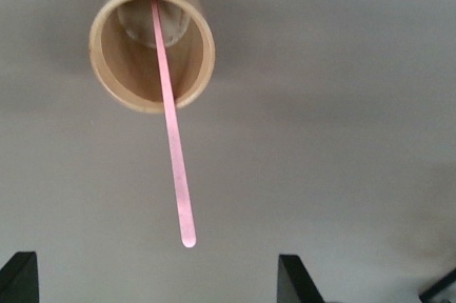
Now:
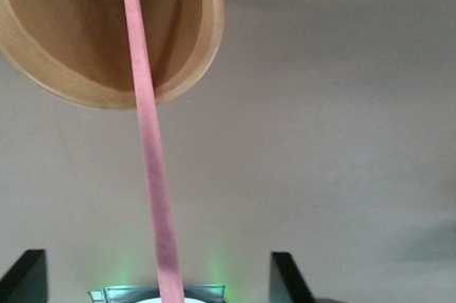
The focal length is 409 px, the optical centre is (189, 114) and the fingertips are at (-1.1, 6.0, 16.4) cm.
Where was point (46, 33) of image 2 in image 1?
[114, 69]
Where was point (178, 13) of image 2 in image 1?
[186, 66]
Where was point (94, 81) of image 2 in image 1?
[138, 96]
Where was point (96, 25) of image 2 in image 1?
[136, 73]
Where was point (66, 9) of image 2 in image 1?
[121, 62]
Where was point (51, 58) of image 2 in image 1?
[116, 80]
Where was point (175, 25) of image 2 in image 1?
[184, 72]
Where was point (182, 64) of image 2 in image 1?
[190, 87]
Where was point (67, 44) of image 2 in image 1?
[123, 77]
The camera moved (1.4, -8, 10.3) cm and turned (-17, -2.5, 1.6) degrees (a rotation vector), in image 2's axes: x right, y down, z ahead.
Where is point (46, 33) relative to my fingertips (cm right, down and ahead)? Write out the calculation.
In image 1: (114, 69)
Lens distortion: small
With the camera's turn undone = (114, 69) rotated by (17, 2.5, -1.6) degrees = (124, -59)
Disparity in y = -59 − 33 = -92 px
Pixels from centre = -59 − 114 = -173 px
Depth = (focal length × move down − pixels from centre × move ahead) ÷ disparity = (409 × (-8) − (-173) × 10.3) ÷ (-92) = (-3272 − (-1781.9)) ÷ (-92) = -1490.1 ÷ (-92) = 16.2 cm
Right of the camera = (x − centre x) × depth ÷ focal length = (46 − 189) × 16.2 ÷ 409 = -5.7 cm
Down from the camera = (y − centre y) × depth ÷ focal length = (33 − 114) × 16.2 ÷ 409 = -3.2 cm
From the fingertips = (right, down, depth) − fingertips = (-5.7, -3.2, 16.2) − (-1.1, 6.0, 16.4) = (-4.6, -9.2, -0.2) cm
Is that point where the fingertips would close? no
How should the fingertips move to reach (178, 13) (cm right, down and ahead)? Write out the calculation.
In image 1: (186, 66)
Lens distortion: small
With the camera's turn undone = (186, 66) rotated by (17, 2.5, -1.6) degrees = (201, -66)
Disparity in y = -66 − 13 = -79 px
Pixels from centre = -66 − 114 = -180 px
Depth = (focal length × move down − pixels from centre × move ahead) ÷ disparity = (409 × (-8) − (-180) × 10.3) ÷ (-79) = (-3272 − (-1854)) ÷ (-79) = -1418 ÷ (-79) = 17.9 cm
Right of the camera = (x − centre x) × depth ÷ focal length = (178 − 189) × 17.9 ÷ 409 = -0.5 cm
Down from the camera = (y − centre y) × depth ÷ focal length = (13 − 114) × 17.9 ÷ 409 = -4.4 cm
From the fingertips = (right, down, depth) − fingertips = (-0.5, -4.4, 17.9) − (-1.1, 6.0, 16.4) = (0.6, -10.4, 1.5) cm
Is that point where the fingertips would close? no
